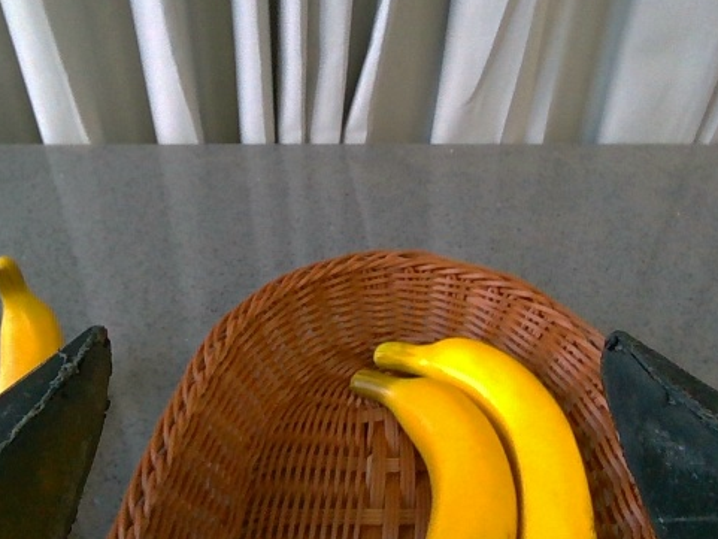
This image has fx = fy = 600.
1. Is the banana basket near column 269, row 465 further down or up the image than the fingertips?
down
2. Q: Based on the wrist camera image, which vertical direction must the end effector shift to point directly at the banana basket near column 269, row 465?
down
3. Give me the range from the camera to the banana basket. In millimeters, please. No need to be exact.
329 millimetres
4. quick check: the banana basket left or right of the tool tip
left
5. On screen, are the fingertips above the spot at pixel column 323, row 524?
yes
